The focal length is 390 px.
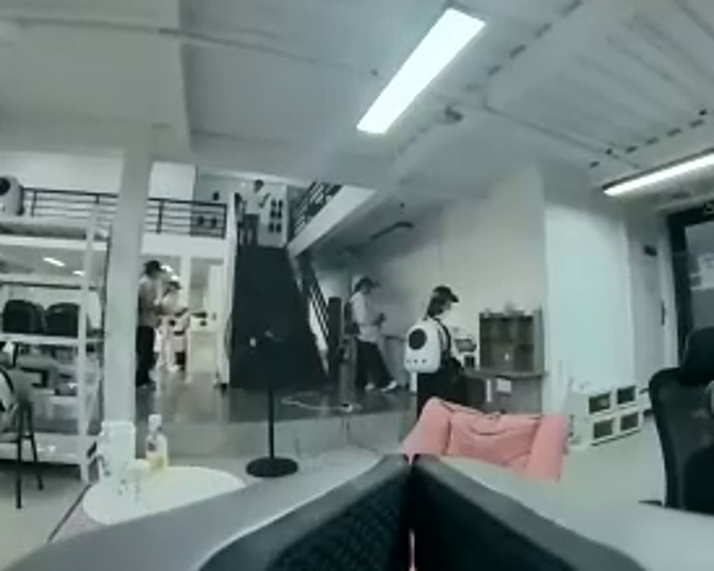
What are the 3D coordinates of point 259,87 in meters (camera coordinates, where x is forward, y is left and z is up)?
(2.768, 0.768, 1.489)

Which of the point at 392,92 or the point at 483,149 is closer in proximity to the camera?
the point at 392,92

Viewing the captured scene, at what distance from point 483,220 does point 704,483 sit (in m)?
3.71

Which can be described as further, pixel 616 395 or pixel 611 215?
pixel 611 215

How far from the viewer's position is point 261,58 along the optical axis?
2418 mm

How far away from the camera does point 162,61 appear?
2.21 m

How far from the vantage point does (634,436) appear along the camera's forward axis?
10.154 ft

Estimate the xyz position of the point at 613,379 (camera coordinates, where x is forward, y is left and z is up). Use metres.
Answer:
(3.486, -2.596, -1.001)

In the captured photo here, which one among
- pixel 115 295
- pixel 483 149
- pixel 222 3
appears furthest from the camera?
pixel 483 149

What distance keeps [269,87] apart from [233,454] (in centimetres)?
306.2

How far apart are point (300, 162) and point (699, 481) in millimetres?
3765

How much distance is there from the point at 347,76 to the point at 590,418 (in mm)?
3461

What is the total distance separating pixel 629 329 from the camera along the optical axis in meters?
3.65

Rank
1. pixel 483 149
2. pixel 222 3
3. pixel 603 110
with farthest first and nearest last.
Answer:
pixel 483 149
pixel 603 110
pixel 222 3

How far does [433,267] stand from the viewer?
4861mm

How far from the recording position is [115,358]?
303.1cm

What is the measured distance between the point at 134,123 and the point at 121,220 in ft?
3.03

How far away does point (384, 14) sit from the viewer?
194.9 cm

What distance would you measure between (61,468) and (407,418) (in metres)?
3.05

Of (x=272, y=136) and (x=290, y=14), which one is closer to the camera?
(x=290, y=14)

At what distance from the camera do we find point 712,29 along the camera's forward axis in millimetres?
1524

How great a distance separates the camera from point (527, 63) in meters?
2.11

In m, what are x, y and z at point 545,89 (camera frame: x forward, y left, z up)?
(2.496, -1.376, 1.451)
